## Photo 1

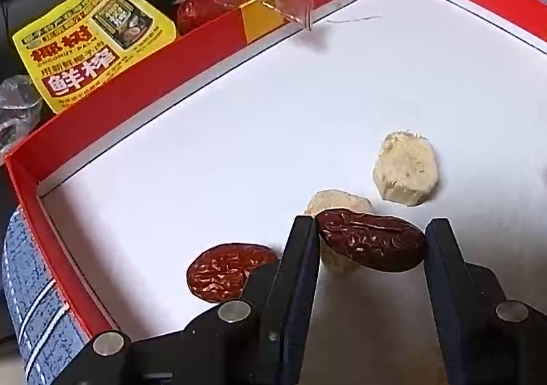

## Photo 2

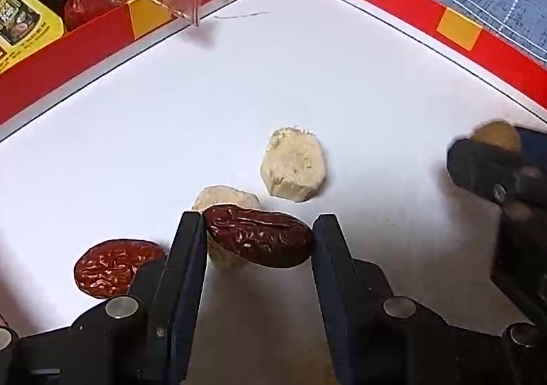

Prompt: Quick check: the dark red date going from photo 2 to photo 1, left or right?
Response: right

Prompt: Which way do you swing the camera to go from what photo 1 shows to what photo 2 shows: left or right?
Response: right

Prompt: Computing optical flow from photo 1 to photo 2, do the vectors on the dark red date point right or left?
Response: left

